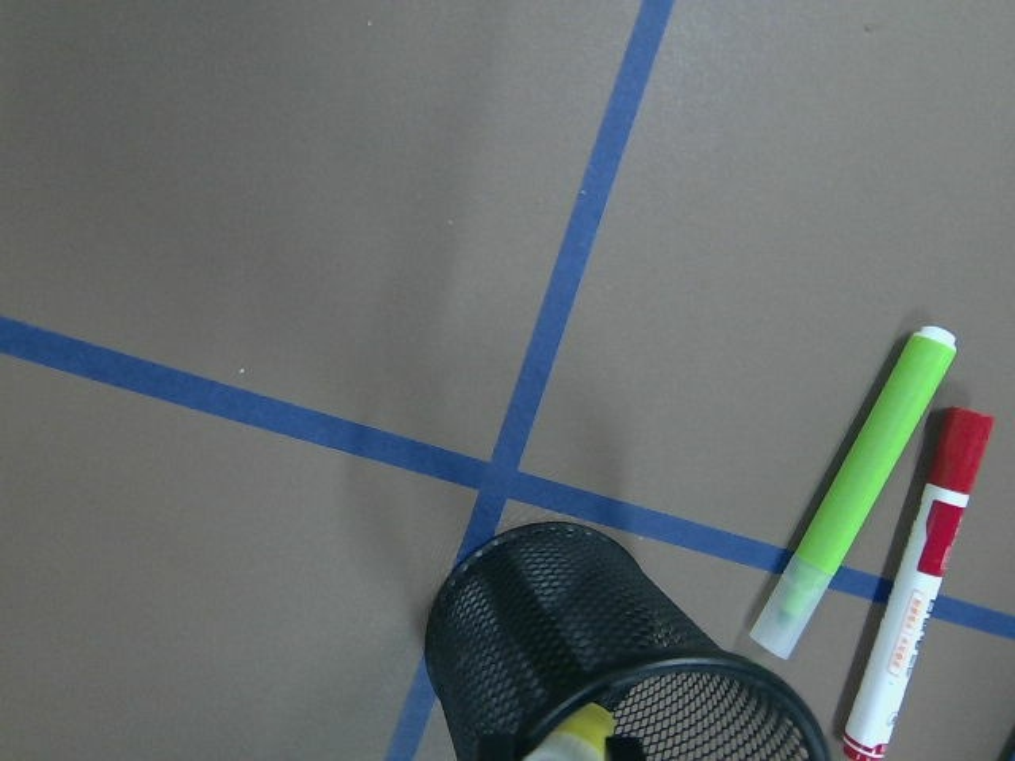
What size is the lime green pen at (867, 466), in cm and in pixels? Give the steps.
Physical size ≈ 13.4 cm
Endpoints: (769, 649), (942, 328)
Apparent size = √((942 - 769)² + (649 - 328)²) = 365 px
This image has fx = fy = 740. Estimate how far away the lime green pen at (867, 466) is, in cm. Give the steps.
Distance = focal length · physical size / apparent size = 740 · 13.4 / 365 = 27.2 cm
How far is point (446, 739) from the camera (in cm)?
25.6
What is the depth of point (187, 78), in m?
0.206
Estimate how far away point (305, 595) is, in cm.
23.7
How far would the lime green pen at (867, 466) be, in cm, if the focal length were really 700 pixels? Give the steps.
Distance = focal length · physical size / apparent size = 700 · 13.4 / 365 = 25.7 cm
